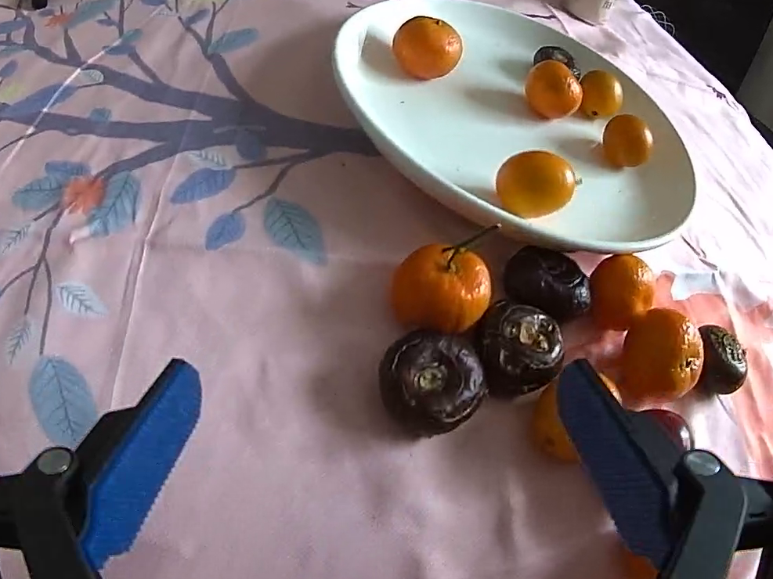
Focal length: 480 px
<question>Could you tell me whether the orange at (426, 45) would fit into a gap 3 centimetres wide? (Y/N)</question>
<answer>N</answer>
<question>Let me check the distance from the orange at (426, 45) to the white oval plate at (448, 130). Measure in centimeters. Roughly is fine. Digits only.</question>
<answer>6</answer>
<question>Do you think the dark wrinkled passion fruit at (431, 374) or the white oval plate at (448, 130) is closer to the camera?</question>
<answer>dark wrinkled passion fruit</answer>
